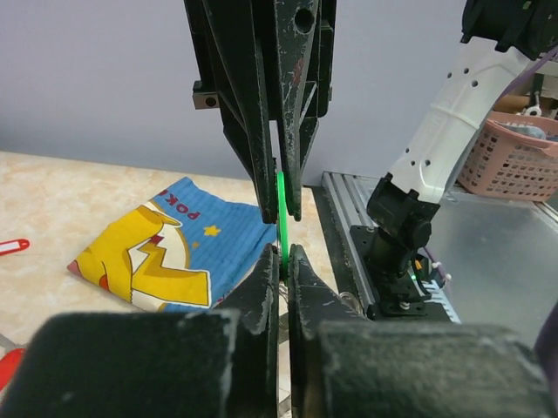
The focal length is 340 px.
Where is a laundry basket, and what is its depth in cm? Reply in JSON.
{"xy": [512, 165], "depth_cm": 77.2}
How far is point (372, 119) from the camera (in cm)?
73.7
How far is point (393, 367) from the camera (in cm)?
3.1
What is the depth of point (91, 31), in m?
0.60
